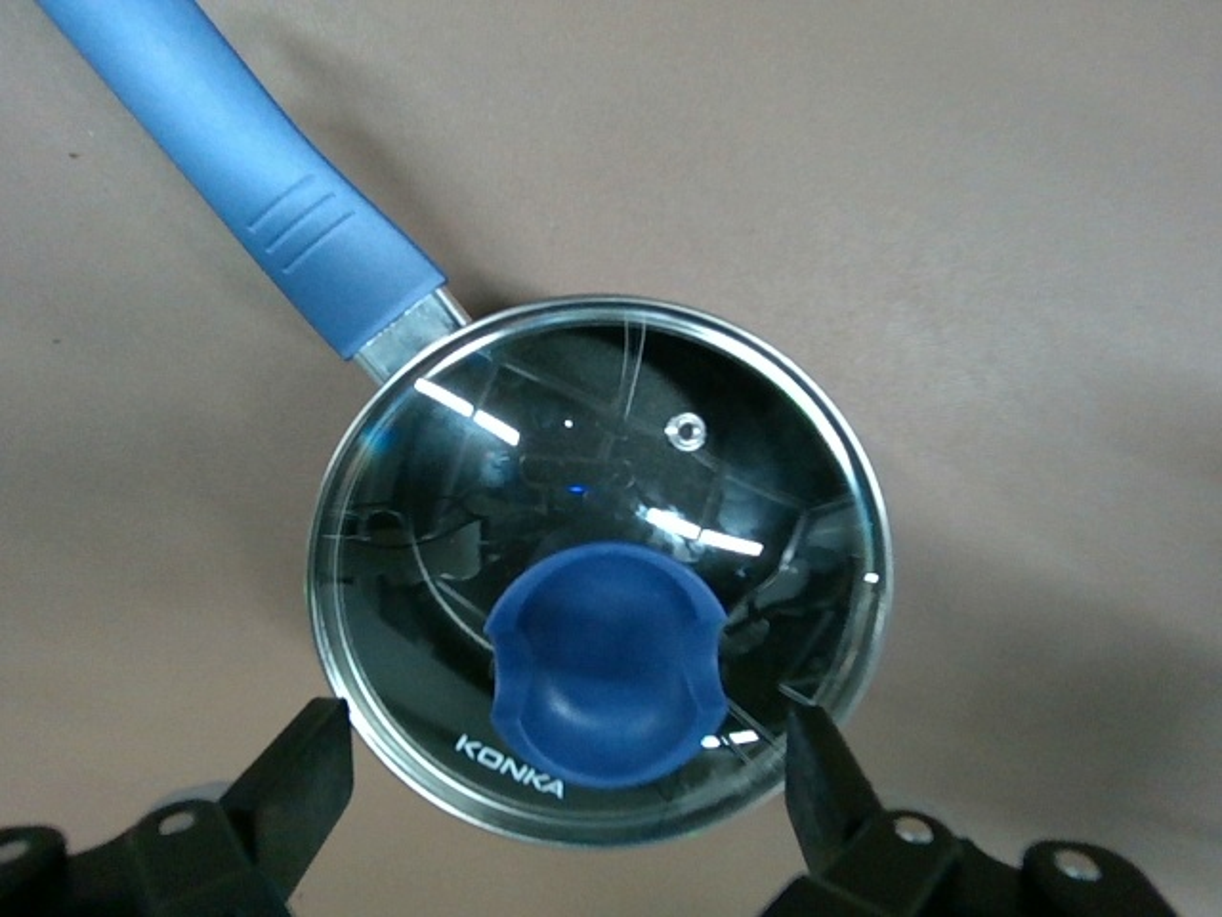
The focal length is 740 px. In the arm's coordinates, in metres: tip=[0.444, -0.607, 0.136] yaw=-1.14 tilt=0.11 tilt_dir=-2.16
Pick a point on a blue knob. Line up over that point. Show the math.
Blue knob: at (608, 698)
Spot straight below the gripper: (570, 716)
Offset right in the picture ~ 0.009 m
Offset up in the picture ~ 0.003 m
Picture right, in the arm's axes = (cos(yaw), sin(yaw)) = (cos(-1.14), sin(-1.14)) = (0.418, -0.909)
Picture up, in the arm's axes = (-sin(yaw), cos(yaw)) = (0.909, 0.418)
Move = offset right * picture right + offset up * picture up = 0.009 * (0.418, -0.909) + 0.003 * (0.909, 0.418) = (0.006, -0.007) m
New position = tip + move = (0.444, -0.607) + (0.006, -0.007) = (0.450, -0.614) m
Distance to move = sqrt(0.006**2 + (-0.007)**2) = 0.009 m
Lined up before moving (within 0.02 m)? 0.009 < 0.02, so yes
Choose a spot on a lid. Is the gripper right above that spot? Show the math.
Lid: at (566, 425)
Spot straight below the gripper: (570, 716)
Offset right in the picture ~ 0.000 m
Offset up in the picture ~ 0.062 m
Picture right, in the arm's axes = (cos(yaw), sin(yaw)) = (cos(-1.14), sin(-1.14)) = (0.418, -0.909)
Picture up, in the arm's axes = (-sin(yaw), cos(yaw)) = (0.909, 0.418)
Move = offset right * picture right + offset up * picture up = 0.000 * (0.418, -0.909) + 0.062 * (0.909, 0.418) = (0.056, 0.026) m
New position = tip + move = (0.444, -0.607) + (0.056, 0.026) = (0.500, -0.581) m
Distance to move = sqrt(0.056**2 + 0.026**2) = 0.062 m
Lined up (within 0.02 m)? 0.062 >= 0.02, so no
